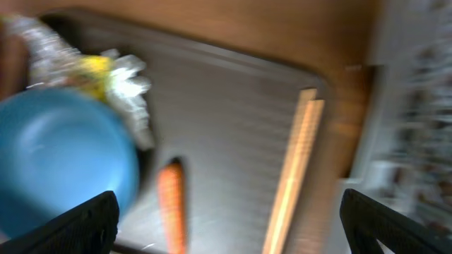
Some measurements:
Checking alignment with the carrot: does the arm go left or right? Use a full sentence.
In the photo, the carrot is found to the left of the gripper.
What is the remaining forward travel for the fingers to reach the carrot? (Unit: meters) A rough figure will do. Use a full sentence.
The approach depth from the fingertips to the carrot is about 0.16 meters.
